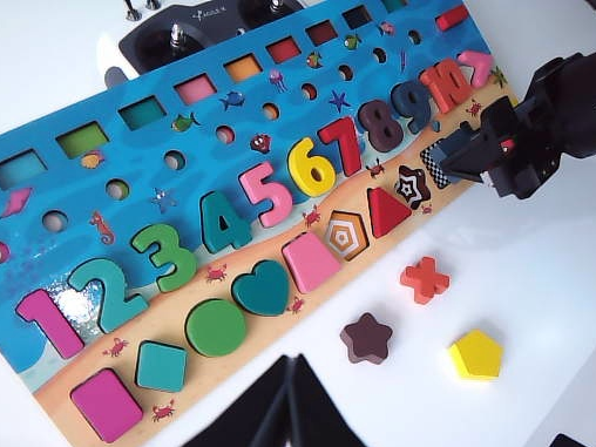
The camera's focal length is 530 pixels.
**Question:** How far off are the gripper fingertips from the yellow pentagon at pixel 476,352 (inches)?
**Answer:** 10

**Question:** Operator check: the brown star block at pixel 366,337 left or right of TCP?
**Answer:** right

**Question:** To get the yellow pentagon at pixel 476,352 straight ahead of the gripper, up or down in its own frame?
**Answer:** down

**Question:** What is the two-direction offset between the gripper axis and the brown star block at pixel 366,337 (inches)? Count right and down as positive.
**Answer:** (1, 4)

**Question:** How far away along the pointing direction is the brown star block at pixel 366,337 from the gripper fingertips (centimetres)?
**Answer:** 18

